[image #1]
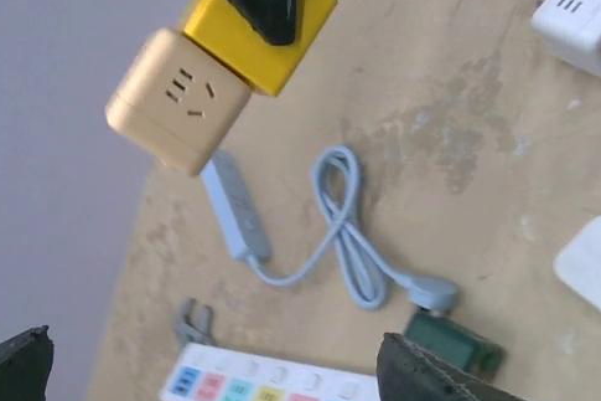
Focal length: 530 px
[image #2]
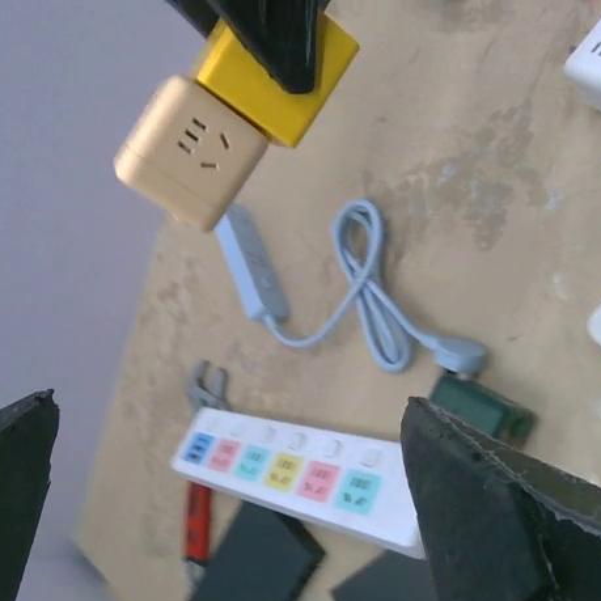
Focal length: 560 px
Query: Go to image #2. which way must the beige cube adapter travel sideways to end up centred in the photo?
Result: Right.
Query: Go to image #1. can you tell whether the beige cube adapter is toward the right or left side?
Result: Left.
